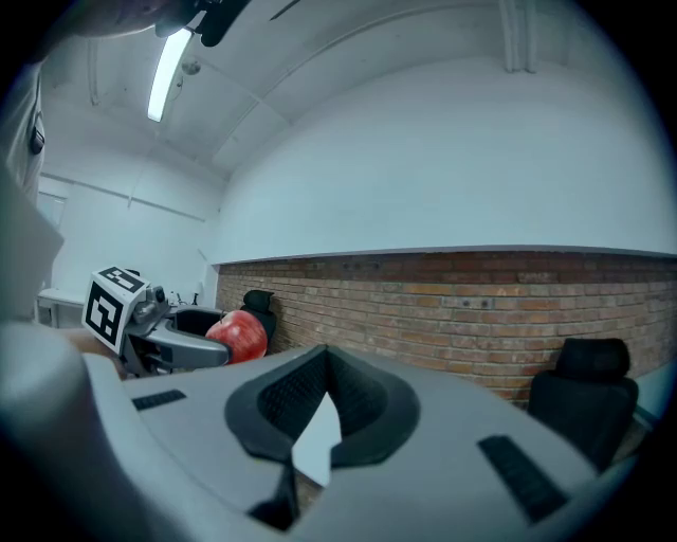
Q1. Please report the distance between the lens and the surface at [300, 177]. [metres]
A1. 1.08m

Q2. What's the depth to the apple at [238, 332], in metres?
A2. 0.16m

Q3. the camera and the surface at [206, 258] less than 3.1m apart?
A3. yep

Q4. For the log: distance between the surface at [206, 258] and the apple at [238, 332], in metres?
A4. 2.66m

Q5. Is the surface at [206, 273] more than 5m from where the picture was taken?
A5. nope

Q6. Where along the depth axis is the surface at [242, 204], counting from the camera, in metres?
A6. 1.61m

Q7. What is the Euclidean distance between the surface at [242, 204] and the surface at [472, 188], in metres?
A7. 2.02m

Q8. Is it the case that the surface at [472, 188] lies farther from the camera than the surface at [245, 157]?
A8. nope

